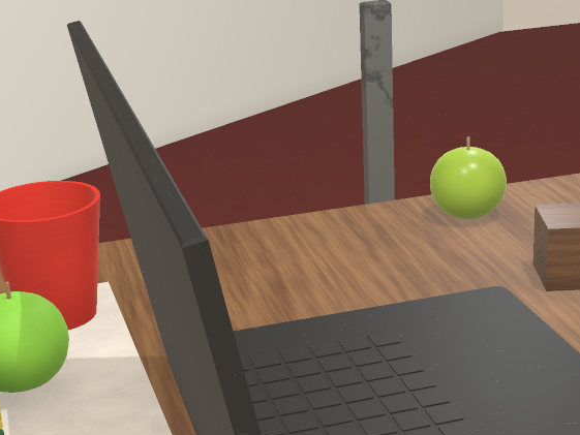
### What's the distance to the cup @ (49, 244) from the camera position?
73.1cm

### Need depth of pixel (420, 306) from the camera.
74.6cm

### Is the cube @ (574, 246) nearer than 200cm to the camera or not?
Yes

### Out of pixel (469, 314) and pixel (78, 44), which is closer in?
Pixel (78, 44)

